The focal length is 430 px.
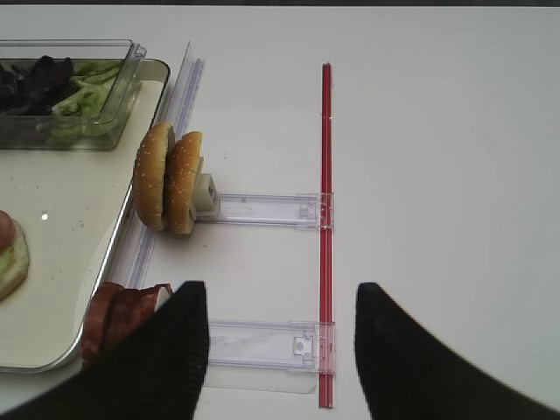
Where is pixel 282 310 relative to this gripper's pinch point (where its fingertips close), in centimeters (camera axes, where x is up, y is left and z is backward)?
(-6.0, 0.0, -22.9)

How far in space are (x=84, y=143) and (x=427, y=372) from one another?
1.493ft

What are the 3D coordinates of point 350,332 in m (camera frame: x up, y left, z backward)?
(-0.106, -0.053, -0.336)

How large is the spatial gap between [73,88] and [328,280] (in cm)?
35.9

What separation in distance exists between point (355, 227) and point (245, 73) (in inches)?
10.08

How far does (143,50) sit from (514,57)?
1.483 feet

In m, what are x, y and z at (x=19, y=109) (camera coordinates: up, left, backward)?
(0.093, 0.280, -0.460)

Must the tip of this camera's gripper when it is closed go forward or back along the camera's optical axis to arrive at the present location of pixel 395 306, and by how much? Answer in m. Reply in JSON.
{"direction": "back", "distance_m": 0.019}

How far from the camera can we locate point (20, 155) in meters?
0.458

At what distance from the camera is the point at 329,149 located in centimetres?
45.2

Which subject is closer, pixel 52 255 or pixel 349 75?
pixel 52 255

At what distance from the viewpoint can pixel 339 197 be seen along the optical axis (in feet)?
1.359

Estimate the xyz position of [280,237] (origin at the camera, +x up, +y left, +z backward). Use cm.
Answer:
(-3.7, 0.2, -39.0)

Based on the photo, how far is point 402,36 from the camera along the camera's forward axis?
0.567m

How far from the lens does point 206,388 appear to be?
1.036ft

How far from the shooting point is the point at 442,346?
0.279 ft

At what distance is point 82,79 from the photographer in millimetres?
497

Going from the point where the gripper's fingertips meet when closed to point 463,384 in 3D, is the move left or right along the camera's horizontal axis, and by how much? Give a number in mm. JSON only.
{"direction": "right", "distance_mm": 30}

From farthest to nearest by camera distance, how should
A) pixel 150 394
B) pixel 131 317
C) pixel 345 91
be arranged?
pixel 345 91 → pixel 131 317 → pixel 150 394

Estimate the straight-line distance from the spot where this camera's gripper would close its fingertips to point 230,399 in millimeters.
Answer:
226

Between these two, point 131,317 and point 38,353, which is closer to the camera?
point 131,317

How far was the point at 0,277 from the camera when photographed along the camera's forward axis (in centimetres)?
35.3

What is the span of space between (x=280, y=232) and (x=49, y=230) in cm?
21.5

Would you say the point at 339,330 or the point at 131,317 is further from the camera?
the point at 339,330

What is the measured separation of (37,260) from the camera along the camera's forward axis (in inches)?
15.01

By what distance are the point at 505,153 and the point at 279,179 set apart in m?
0.232

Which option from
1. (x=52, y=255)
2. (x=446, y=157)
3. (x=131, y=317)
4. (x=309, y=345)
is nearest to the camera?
(x=131, y=317)
